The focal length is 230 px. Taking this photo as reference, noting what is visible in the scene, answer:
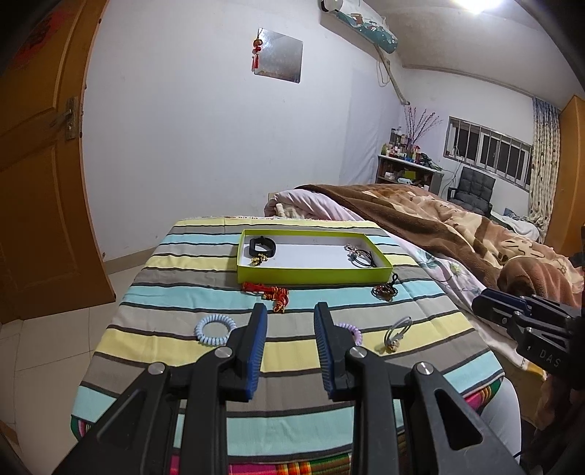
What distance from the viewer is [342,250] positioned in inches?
19.38

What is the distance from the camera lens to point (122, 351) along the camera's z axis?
205 mm

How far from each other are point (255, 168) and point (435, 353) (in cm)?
149.4

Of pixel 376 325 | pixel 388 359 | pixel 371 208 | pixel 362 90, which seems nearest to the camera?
pixel 388 359

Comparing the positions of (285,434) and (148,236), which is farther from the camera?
(148,236)

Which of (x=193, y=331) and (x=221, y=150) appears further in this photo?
(x=221, y=150)

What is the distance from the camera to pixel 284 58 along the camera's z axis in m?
1.151

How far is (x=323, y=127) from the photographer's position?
1.662 meters

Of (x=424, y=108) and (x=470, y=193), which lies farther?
(x=424, y=108)

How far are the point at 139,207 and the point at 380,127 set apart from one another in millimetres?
2459

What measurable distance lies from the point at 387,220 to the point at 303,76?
1.330 metres

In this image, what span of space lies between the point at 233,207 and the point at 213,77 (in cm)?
90.1

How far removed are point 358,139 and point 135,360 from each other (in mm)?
2368

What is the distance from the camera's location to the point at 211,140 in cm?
119.2

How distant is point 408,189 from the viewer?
1454 millimetres

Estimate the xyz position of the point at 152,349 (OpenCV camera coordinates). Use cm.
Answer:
(-16.9, 12.1, 22.1)

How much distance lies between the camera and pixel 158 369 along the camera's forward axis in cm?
6.3

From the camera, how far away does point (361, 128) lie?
6.381ft

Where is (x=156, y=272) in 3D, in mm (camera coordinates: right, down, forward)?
(-240, 37, 356)

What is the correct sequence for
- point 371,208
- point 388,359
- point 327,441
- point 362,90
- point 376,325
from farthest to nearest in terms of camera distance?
point 362,90 → point 371,208 → point 376,325 → point 388,359 → point 327,441

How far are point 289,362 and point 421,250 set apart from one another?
0.571 meters

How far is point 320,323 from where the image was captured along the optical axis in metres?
0.102

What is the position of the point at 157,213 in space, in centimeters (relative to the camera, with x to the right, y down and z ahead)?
(-79.8, -23.1, 118.3)
